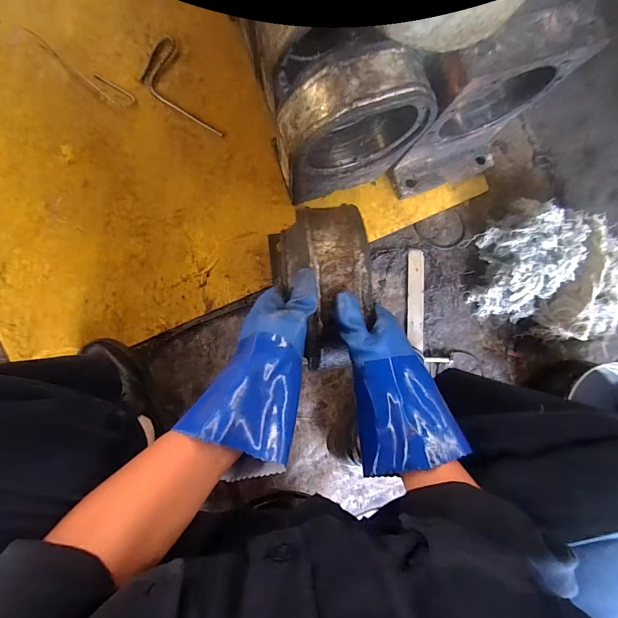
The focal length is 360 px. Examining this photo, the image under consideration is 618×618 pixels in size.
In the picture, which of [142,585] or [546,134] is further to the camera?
[546,134]

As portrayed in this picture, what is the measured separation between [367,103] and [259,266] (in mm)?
364

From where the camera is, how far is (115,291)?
2.220ft

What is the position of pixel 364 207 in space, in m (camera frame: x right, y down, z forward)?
(0.116, -0.214, 0.748)

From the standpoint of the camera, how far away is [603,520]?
0.291 meters

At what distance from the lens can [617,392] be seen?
2.469 feet

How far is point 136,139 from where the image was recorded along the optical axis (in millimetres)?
688

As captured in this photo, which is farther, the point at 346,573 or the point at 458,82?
the point at 458,82

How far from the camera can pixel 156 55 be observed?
70.2 centimetres

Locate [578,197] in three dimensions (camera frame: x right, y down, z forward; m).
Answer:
(0.611, -0.252, 0.808)

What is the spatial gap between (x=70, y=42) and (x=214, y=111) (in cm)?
28.7

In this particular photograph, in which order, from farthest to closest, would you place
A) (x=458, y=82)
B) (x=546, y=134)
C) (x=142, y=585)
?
1. (x=546, y=134)
2. (x=458, y=82)
3. (x=142, y=585)

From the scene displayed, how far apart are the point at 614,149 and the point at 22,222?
1.282 metres

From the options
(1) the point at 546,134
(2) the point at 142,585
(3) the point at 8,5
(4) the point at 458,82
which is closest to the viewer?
(2) the point at 142,585

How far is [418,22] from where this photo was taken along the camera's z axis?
42.2cm

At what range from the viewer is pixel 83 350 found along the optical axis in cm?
63.6

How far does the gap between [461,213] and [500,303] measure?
21.2 centimetres

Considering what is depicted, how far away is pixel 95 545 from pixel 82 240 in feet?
1.922

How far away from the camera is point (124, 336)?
2.221ft

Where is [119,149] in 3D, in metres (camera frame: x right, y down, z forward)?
(-0.364, -0.306, 0.684)

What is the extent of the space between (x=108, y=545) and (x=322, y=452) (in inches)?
20.52

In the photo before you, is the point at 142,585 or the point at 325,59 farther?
the point at 325,59

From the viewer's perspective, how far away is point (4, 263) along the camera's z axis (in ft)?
2.108
